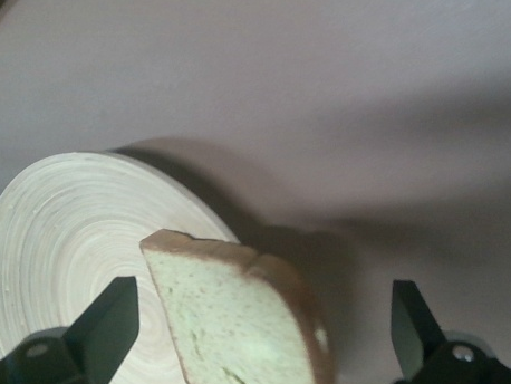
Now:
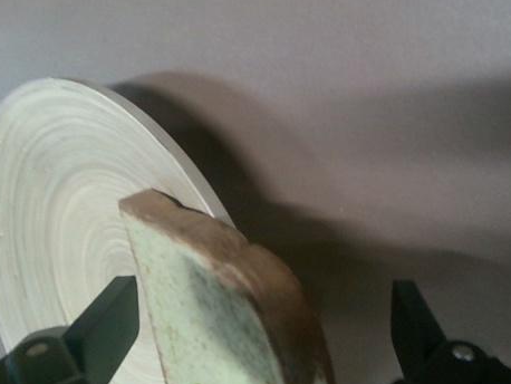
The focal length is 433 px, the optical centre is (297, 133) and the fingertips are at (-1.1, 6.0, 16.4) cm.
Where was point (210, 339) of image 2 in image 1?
[237, 325]
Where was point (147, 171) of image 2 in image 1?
[160, 216]
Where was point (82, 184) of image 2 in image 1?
[91, 234]
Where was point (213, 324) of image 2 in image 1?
[241, 312]
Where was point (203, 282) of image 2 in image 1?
[232, 285]
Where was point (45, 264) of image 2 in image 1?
[52, 309]
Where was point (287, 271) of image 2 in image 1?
[293, 268]
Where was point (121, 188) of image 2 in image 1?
[131, 232]
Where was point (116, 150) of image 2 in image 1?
[130, 202]
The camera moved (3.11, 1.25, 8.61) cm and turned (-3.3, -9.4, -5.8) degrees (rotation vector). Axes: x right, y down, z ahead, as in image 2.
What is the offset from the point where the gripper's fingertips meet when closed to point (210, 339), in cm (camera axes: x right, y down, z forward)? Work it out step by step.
Same point in image 1: (237, 325)
Lens distortion: small
Without the rotation = (237, 325) rotated by (3.3, 9.4, 5.8) degrees = (292, 291)
Disparity in x = 292 - 210 = 82 px
Pixels from centre = 292 - 297 = -5 px
Depth = (focal length * move right - pixels from centre * move ahead) / disparity = (433 * 3.11 - (-5) * 8.61) / 82 = (1346.63 - (-43.05)) / 82 = 1389.68 / 82 = 16.9 cm
Right of the camera = (x - centre x) * depth / focal length = (210 - 297) * 16.9 / 433 = -3.4 cm
Down from the camera = (y - centre y) * depth / focal length = (339 - 133) * 16.9 / 433 = 8.0 cm
Offset = (right, down, depth) - fingertips = (-3.4, 8.0, 16.9) - (-1.1, 6.0, 16.4) = (-2.3, 2.0, 0.5) cm
If I closed now, would that point be between the fingertips? no
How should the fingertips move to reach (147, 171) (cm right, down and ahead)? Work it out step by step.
Same point in image 1: (160, 216)
Lens distortion: small
Without the rotation = (160, 216) rotated by (3.3, 9.4, 5.8) degrees = (230, 178)
Disparity in x = 230 - 147 = 83 px
Pixels from centre = 230 - 297 = -67 px
Depth = (focal length * move right - pixels from centre * move ahead) / disparity = (433 * 3.11 - (-67) * 8.61) / 83 = (1346.63 - (-576.87)) / 83 = 1923.5 / 83 = 23.2 cm
Right of the camera = (x - centre x) * depth / focal length = (147 - 297) * 23.2 / 433 = -8.0 cm
Down from the camera = (y - centre y) * depth / focal length = (171 - 133) * 23.2 / 433 = 2.0 cm
Offset = (right, down, depth) - fingertips = (-8.0, 2.0, 23.2) - (-1.1, 6.0, 16.4) = (-6.9, -4.0, 6.8) cm
If I closed now, would that point be between the fingertips? no
